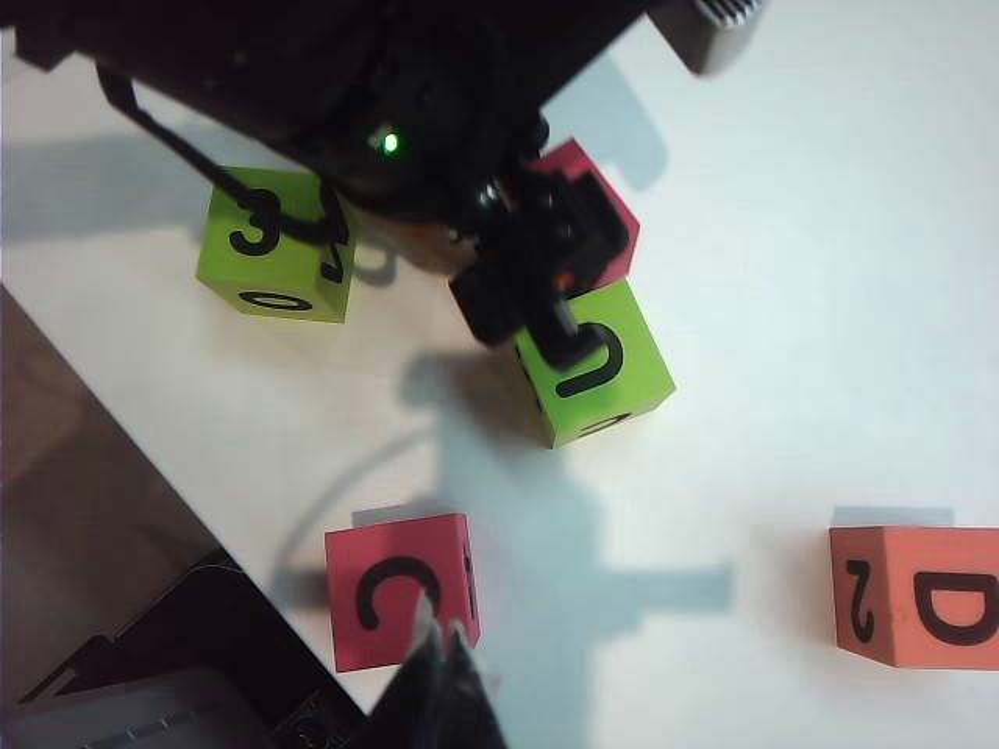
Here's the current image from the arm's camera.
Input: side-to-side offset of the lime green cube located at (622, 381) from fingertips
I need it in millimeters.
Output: Right 50 mm.
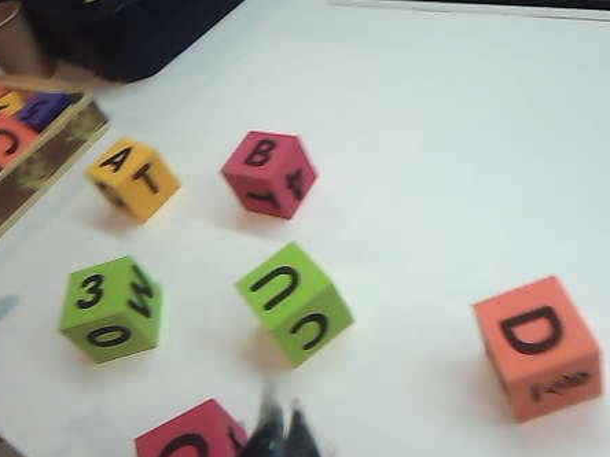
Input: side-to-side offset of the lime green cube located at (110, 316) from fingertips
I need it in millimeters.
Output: Left 159 mm.
